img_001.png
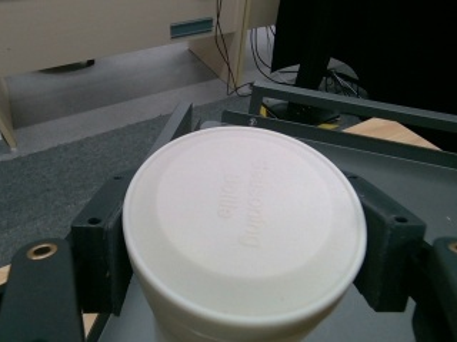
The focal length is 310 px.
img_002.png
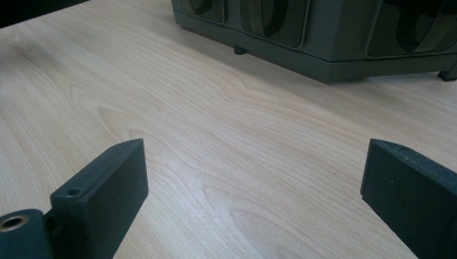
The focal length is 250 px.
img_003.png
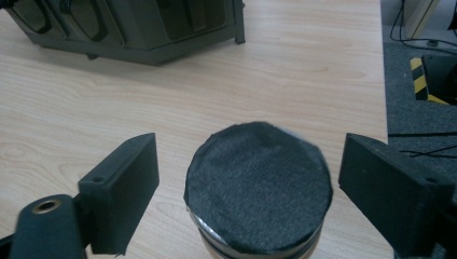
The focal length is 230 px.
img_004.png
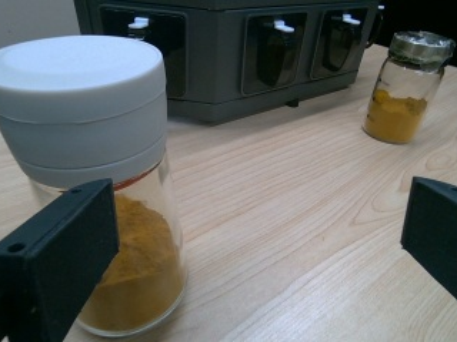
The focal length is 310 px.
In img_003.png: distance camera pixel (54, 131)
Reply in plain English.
Maybe 0.27 meters.
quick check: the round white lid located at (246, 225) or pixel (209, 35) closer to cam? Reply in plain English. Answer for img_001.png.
The round white lid located at (246, 225) sits closer.
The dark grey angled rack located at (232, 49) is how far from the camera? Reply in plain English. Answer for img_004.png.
Looks like 0.32 meters.
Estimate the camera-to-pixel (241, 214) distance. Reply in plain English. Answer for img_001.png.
Its depth is about 0.07 meters.
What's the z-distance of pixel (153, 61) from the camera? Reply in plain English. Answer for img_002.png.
Approximately 0.34 meters.
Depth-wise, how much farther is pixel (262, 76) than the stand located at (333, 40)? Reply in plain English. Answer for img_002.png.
About 0.06 meters.
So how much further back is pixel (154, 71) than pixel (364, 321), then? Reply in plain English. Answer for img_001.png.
Depth difference is 1.72 meters.
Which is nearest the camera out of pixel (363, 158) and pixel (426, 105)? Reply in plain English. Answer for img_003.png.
Pixel (363, 158) is nearer the lens.
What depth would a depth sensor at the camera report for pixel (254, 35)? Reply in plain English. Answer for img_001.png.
It's roughly 1.99 meters from the lens.
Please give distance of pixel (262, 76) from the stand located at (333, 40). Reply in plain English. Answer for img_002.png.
Close to 0.09 meters.
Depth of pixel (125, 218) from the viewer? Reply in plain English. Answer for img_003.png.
Somewhere near 0.07 meters.
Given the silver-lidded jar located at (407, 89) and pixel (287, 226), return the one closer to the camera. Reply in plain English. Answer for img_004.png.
Pixel (287, 226) is closer to the camera.
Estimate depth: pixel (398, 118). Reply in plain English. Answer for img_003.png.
Roughly 1.05 meters.
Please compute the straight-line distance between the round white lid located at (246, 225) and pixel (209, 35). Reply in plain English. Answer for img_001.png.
Straight line: 1.66 meters.
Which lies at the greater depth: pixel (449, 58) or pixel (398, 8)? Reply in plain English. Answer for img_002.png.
My answer is pixel (449, 58).
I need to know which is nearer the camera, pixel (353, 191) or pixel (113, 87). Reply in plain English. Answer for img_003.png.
Going with pixel (353, 191).
